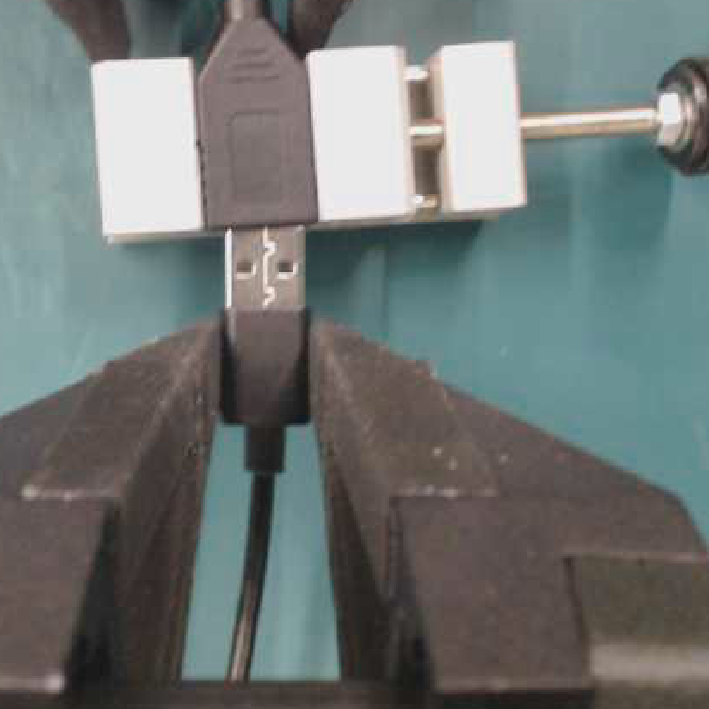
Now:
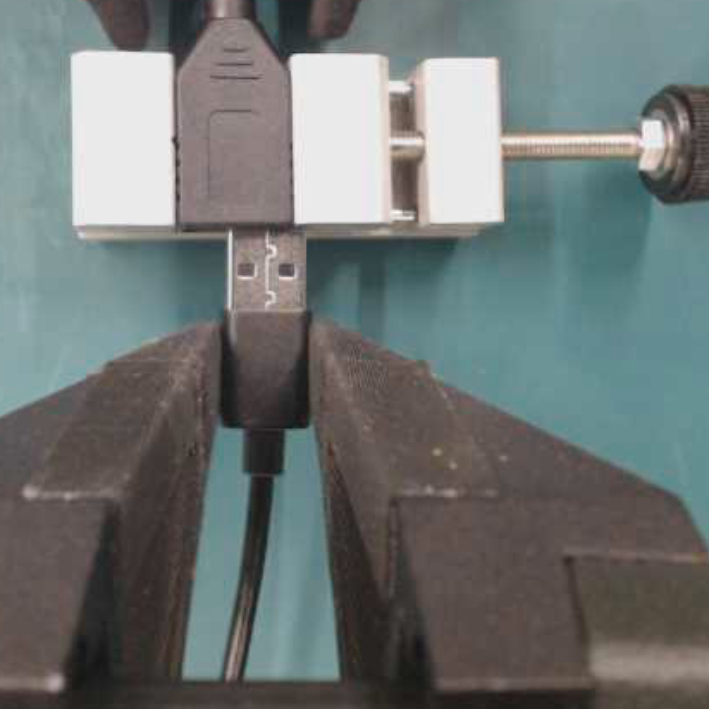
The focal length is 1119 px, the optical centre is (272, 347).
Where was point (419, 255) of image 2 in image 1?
[438, 236]
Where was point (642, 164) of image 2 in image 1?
[661, 138]
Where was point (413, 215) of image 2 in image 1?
[435, 201]
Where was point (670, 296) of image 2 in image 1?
[689, 273]
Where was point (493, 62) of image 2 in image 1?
[509, 45]
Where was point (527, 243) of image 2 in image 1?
[546, 224]
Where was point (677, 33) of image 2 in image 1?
[694, 9]
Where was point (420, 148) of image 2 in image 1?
[440, 135]
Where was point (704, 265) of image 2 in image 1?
out of view
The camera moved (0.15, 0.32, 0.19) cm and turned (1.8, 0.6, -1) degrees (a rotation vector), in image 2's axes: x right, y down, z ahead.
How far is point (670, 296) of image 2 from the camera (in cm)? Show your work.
In image 1: (689, 273)
Lens distortion: small
Without the rotation = (689, 273) rotated by (-1.8, -0.6, 1) degrees = (676, 316)
Shift in y = 316 − 296 = 20 px
Pixels from centre = 316 − 347 = -31 px
Depth = (focal length × move down − pixels from centre × move ahead) ÷ shift = (1119 × 0.32 − (-31) × 0.19) ÷ 20 = (358.08 − (-5.89)) ÷ 20 = 363.97 ÷ 20 = 18.2 cm
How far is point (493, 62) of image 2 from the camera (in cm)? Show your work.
In image 1: (509, 45)
Lens distortion: small
Without the rotation = (509, 45) rotated by (-1.8, -0.6, 1) degrees = (500, 87)
Shift in y = 87 − 62 = 25 px
Pixels from centre = 87 − 347 = -260 px
Depth = (focal length × move down − pixels from centre × move ahead) ÷ shift = (1119 × 0.32 − (-260) × 0.19) ÷ 25 = (358.08 − (-49.4)) ÷ 25 = 407.48 ÷ 25 = 16.3 cm
